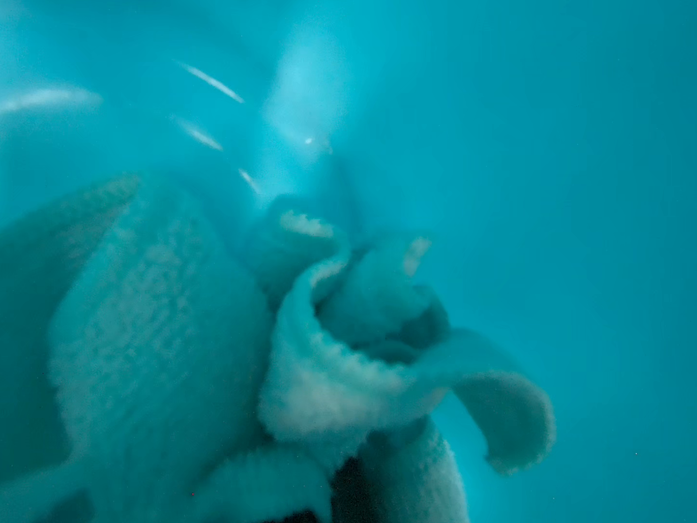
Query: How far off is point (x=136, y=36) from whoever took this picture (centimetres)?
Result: 6.2cm
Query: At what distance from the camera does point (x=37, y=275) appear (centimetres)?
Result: 6.5cm
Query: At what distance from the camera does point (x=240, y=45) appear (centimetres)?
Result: 6.8cm
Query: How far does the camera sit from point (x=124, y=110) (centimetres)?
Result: 6.7cm
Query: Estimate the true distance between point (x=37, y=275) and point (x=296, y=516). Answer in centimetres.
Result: 7.1cm
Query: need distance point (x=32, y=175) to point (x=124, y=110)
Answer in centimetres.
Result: 2.3cm
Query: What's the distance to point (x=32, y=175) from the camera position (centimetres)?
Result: 6.3cm
